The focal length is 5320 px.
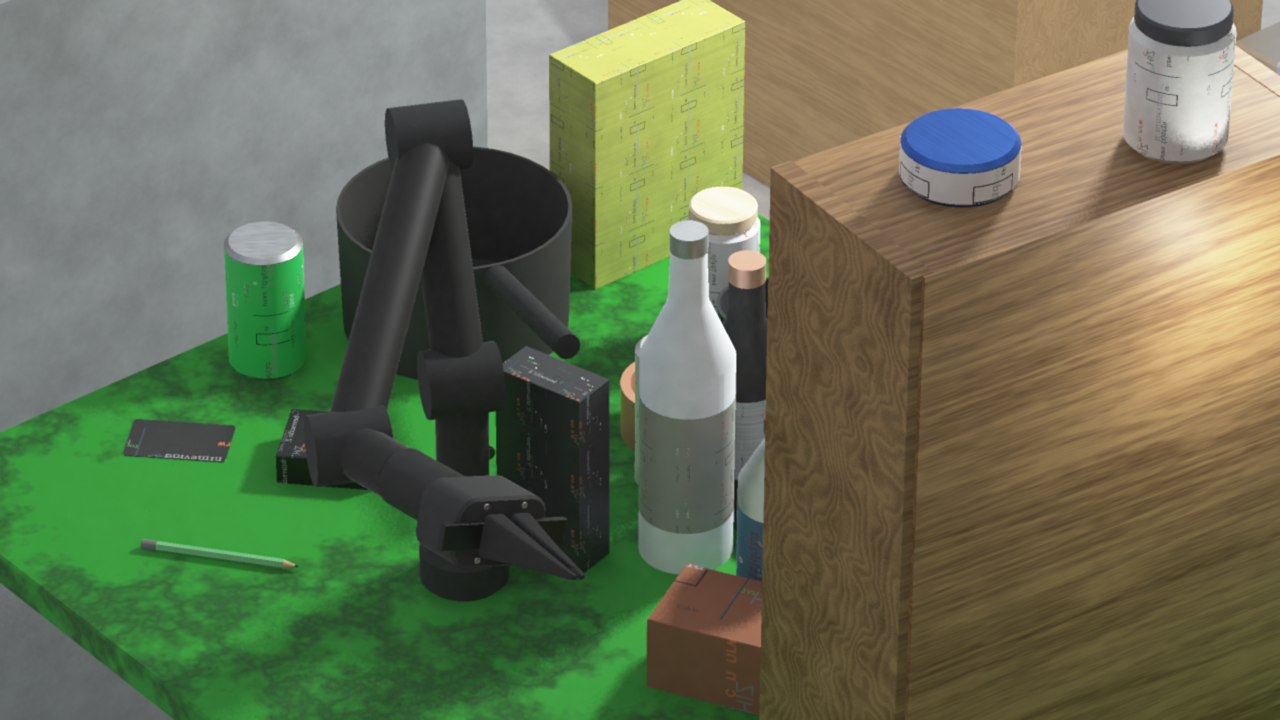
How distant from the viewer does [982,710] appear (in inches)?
153.09

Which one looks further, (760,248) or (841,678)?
(760,248)

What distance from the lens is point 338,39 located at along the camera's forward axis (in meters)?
4.85

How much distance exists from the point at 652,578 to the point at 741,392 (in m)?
0.17

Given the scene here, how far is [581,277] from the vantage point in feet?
15.17

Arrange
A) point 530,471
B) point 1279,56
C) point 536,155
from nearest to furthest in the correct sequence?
point 530,471 < point 1279,56 < point 536,155

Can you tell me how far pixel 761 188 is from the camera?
6.37m

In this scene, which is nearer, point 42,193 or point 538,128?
point 42,193

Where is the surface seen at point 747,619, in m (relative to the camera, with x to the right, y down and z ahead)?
(0.083, 0.200, 4.099)

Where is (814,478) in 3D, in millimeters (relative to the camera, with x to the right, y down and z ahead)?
(126, 86, 3841)

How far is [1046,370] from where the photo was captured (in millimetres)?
3751

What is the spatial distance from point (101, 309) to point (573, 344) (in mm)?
668

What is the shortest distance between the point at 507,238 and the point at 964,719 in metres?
0.90

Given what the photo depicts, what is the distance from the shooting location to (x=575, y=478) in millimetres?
4205

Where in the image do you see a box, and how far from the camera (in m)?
[645,131], 4.565 m

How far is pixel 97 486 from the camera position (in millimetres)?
4360

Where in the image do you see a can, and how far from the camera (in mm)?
[265, 300], 4443 mm

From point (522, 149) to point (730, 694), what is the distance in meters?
2.40

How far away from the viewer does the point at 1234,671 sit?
158.59 inches
